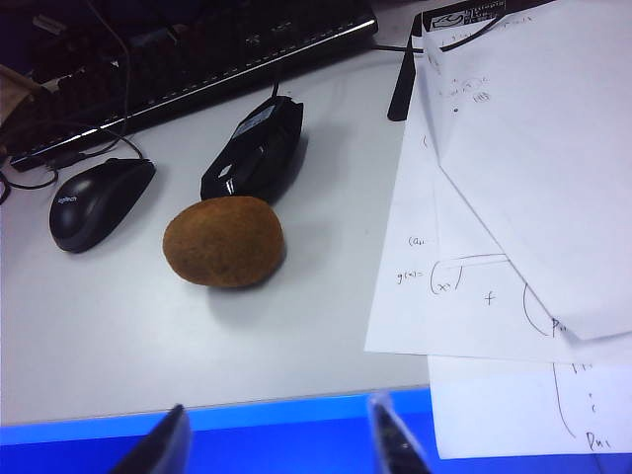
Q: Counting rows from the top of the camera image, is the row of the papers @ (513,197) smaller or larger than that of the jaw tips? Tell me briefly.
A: The row number is smaller for the papers @ (513,197).
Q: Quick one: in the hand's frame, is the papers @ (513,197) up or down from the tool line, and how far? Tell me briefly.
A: You'd move 39 millimetres down.
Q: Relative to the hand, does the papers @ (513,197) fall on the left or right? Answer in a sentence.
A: To center on the papers @ (513,197), the arm must translate right.
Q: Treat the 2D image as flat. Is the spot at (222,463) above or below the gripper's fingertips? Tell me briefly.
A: In the 2D image, the spot at (222,463) is below the gripper's fingertips.
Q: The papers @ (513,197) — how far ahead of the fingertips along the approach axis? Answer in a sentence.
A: Projected onto the approach axis, the distance from the fingertips to the papers @ (513,197) comes to 181 millimetres.
